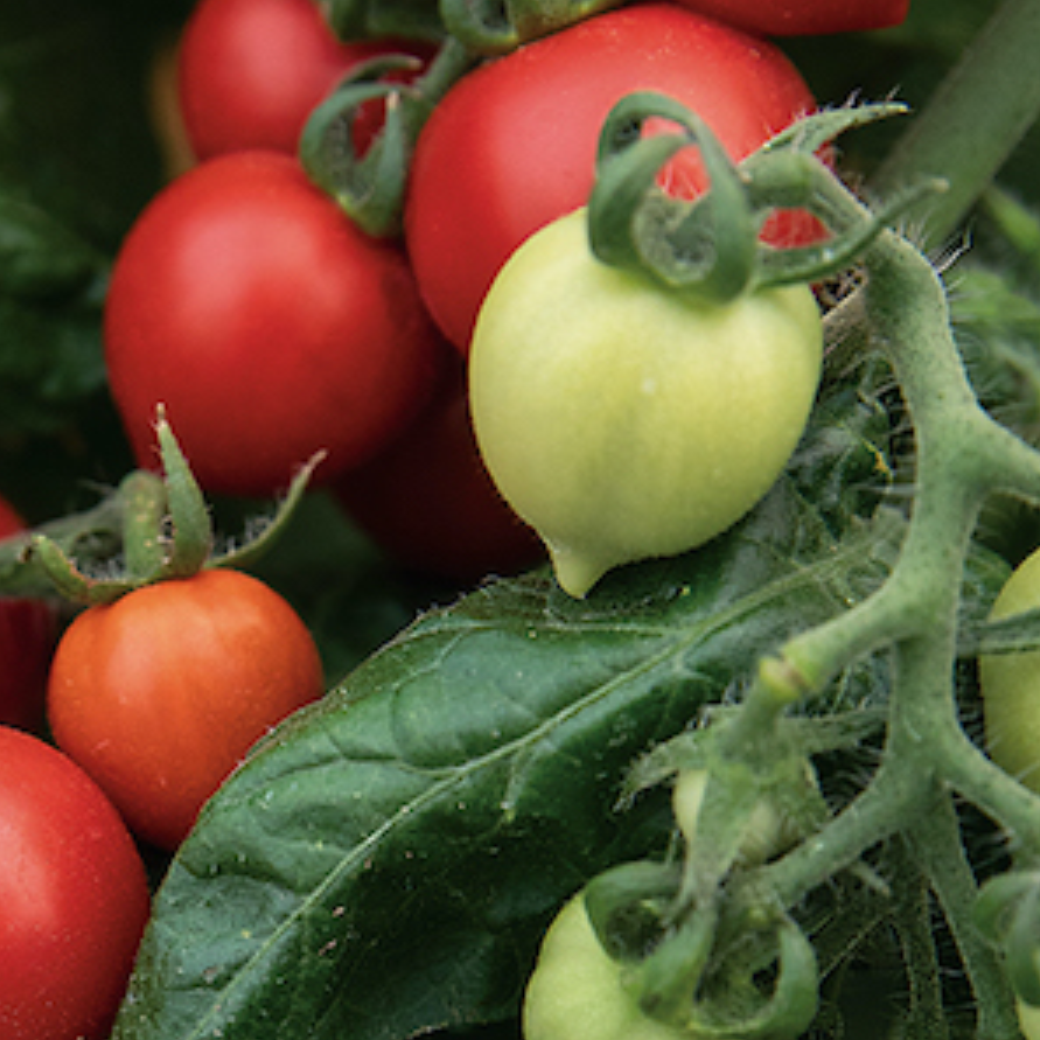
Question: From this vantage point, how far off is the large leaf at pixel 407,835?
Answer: approx. 0.252 m

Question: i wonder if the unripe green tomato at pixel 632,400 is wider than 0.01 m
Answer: yep

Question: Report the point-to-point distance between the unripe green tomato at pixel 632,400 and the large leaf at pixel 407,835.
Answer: approx. 0.040 m

